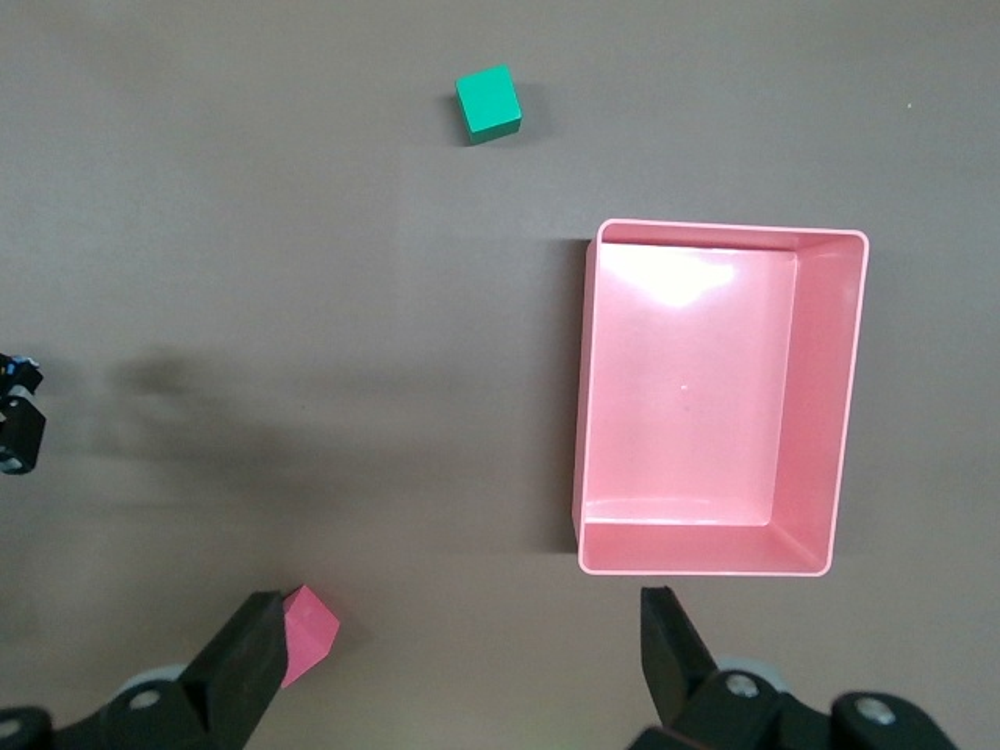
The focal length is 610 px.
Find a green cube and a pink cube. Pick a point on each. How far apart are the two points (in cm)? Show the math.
Green cube: pixel (488, 97), depth ≈ 54.3 cm
Pink cube: pixel (310, 624), depth ≈ 61.4 cm
Difference across the image ≈ 53.7 cm
Depth difference = 61.4 − 54.3 = 7.1 cm
Distance = √(difference across the image² + depth difference²) = √(53.7² + 7.1²) = 54.2 cm
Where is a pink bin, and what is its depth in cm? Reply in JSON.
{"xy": [721, 328], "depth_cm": 62.7}
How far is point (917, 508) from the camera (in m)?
0.663
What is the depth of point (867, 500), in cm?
66.0
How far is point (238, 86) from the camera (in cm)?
57.8
